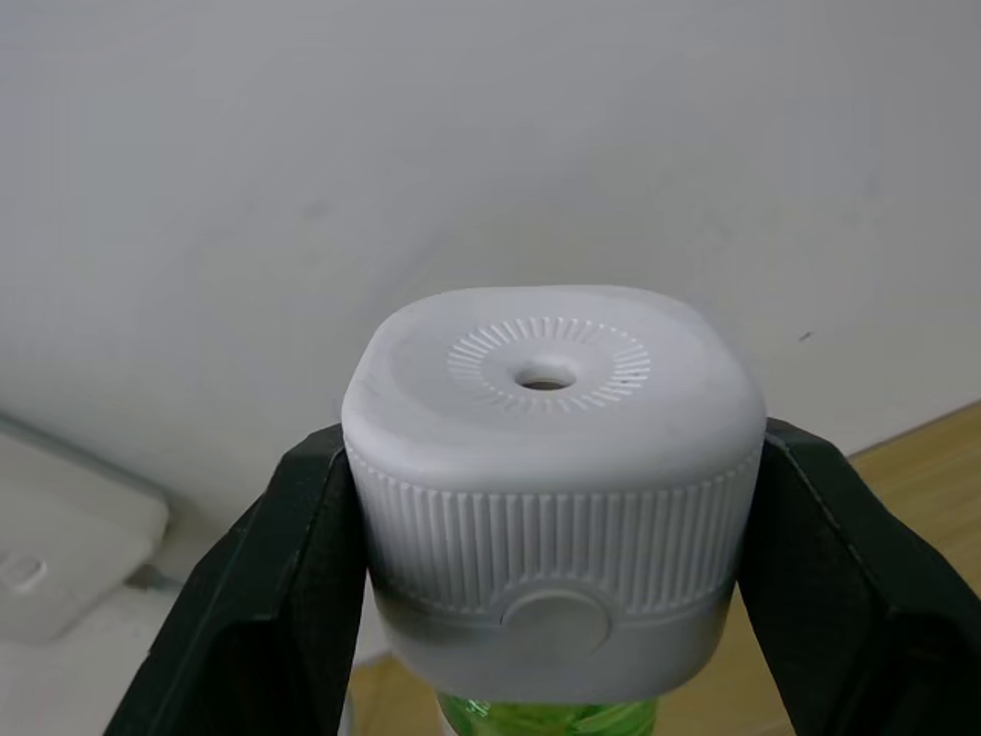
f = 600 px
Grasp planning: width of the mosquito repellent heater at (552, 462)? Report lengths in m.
Approximately 0.048 m
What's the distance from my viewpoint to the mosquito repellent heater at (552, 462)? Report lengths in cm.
Approximately 6.4 cm
